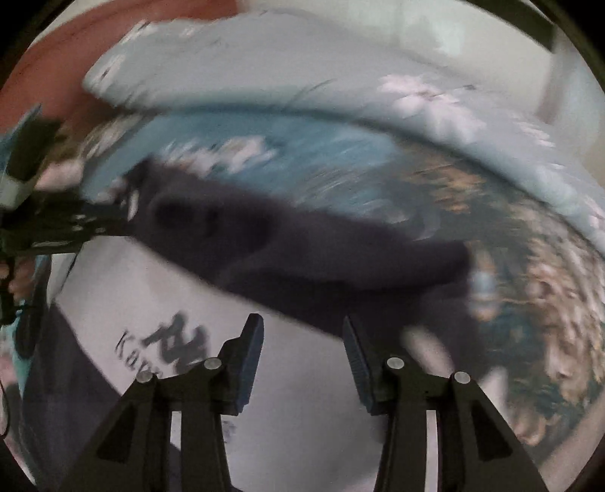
### Which is more close to camera, pixel 284,93 or pixel 468,278? Reply in plain English.
That would be pixel 468,278.

### Tell me which of pixel 266,203 and pixel 366,115 is more distant from the lens. Reply in plain English.
Pixel 366,115 is further.

### How far apart, point to point, are pixel 284,93 and pixel 266,203? No need to be exact. Reply in plain English.
Best guess: 25 cm.

### Distance between pixel 428,240 and pixel 131,347 please
No need to be exact. Reply in plain English.
I'd say 29 cm.

### How long would a straight line from pixel 366,115 to pixel 468,278 be? No need to be exact. Reply in plain English.
Roughly 27 cm in a straight line.

### Depth of pixel 161,359 from the viewer? No need to be exact. Reply in plain English.
Depth: 14 cm.

